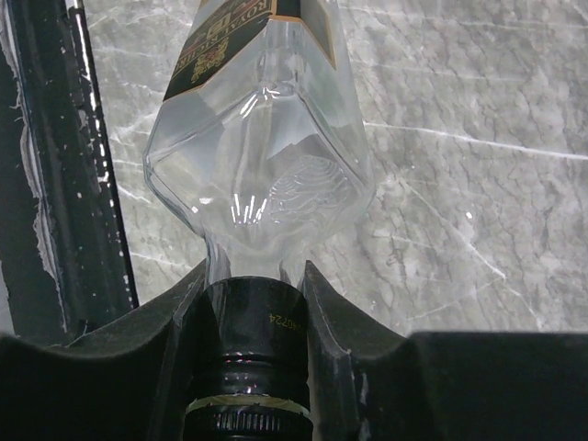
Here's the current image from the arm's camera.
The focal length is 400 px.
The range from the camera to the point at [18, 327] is 12.7 inches.
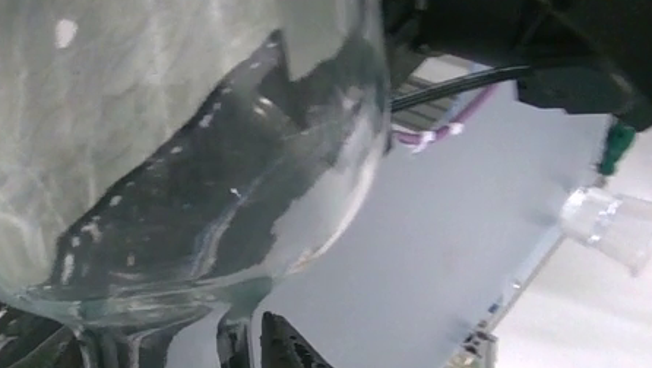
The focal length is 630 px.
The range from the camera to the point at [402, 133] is 16.3 inches.
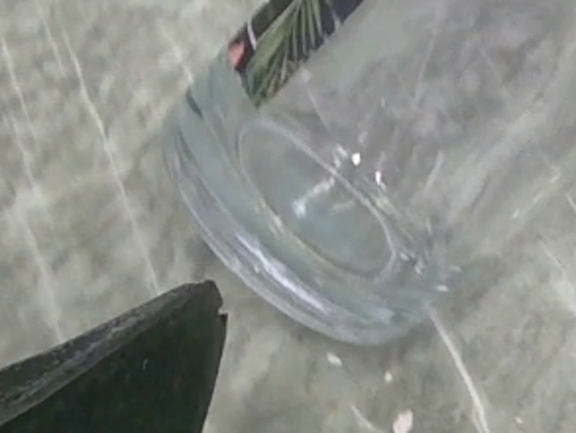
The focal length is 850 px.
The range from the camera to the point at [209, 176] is 8.9 inches.
